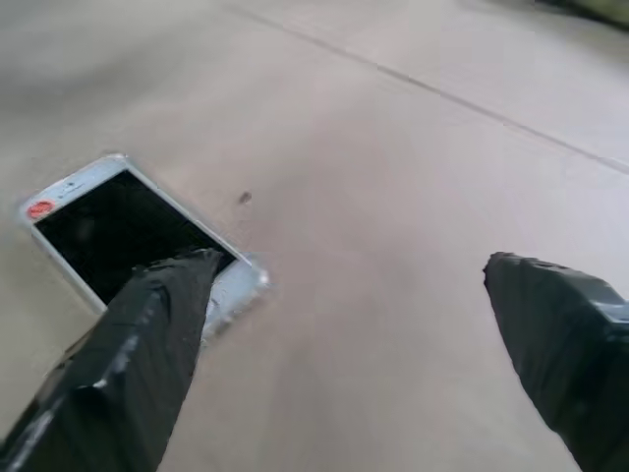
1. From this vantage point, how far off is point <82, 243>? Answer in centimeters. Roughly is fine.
18 centimetres
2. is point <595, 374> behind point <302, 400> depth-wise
no
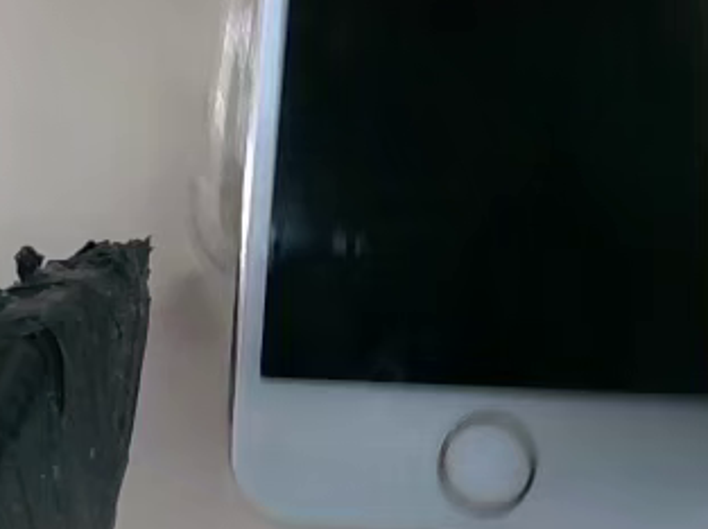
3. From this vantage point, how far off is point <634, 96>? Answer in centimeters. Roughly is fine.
10 centimetres
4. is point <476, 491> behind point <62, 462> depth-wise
yes
